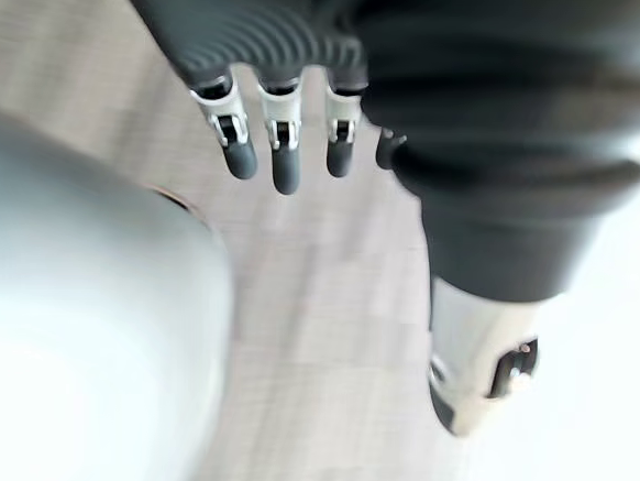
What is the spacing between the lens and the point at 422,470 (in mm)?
838

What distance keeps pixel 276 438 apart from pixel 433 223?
0.695 metres

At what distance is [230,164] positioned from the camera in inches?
6.70

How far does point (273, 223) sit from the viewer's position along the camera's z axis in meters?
0.640

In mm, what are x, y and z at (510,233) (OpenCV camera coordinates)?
(35, -1, 61)

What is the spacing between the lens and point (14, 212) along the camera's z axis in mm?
162

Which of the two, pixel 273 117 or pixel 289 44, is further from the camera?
pixel 273 117

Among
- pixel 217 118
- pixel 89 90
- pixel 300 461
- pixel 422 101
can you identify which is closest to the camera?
pixel 422 101

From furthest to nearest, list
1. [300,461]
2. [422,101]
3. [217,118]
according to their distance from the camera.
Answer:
[300,461]
[217,118]
[422,101]

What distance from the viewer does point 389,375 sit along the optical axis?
0.786 m

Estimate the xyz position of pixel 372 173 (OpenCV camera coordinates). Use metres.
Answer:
(0.120, -0.154, 0.761)

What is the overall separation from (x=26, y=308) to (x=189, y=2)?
15.3 cm

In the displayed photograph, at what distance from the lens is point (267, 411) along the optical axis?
631mm

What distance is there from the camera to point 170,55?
87 millimetres

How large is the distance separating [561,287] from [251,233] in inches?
22.83

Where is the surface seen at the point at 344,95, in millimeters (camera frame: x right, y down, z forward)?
(10, -60, 139)

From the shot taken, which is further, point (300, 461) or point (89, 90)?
point (300, 461)

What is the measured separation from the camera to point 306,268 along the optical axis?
67.6cm

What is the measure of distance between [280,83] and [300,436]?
70.0 centimetres

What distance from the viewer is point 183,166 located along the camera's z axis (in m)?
0.566

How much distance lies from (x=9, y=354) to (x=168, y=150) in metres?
0.478

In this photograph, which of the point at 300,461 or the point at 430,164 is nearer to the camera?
the point at 430,164

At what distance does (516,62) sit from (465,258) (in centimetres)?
3.6
